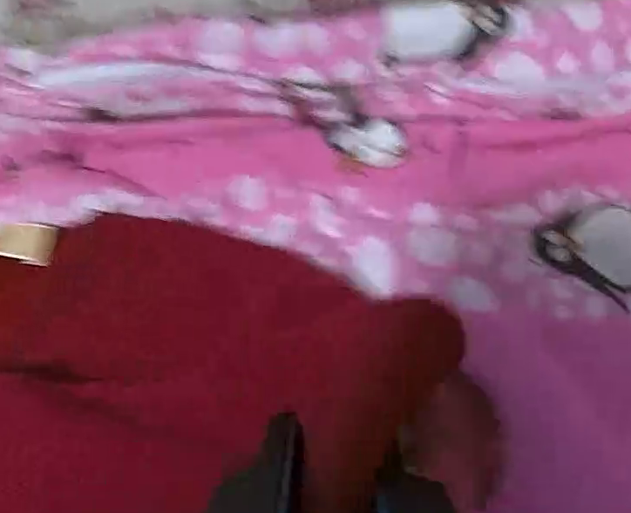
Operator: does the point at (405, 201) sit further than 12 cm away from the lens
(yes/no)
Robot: yes
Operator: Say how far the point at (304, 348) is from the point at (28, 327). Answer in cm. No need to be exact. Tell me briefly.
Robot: 12 cm or so.
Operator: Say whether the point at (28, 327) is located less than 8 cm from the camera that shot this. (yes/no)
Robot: no
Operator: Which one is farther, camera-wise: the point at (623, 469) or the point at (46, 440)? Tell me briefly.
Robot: My answer is the point at (46, 440).
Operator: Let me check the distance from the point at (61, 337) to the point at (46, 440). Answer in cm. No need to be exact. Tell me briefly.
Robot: Roughly 5 cm.
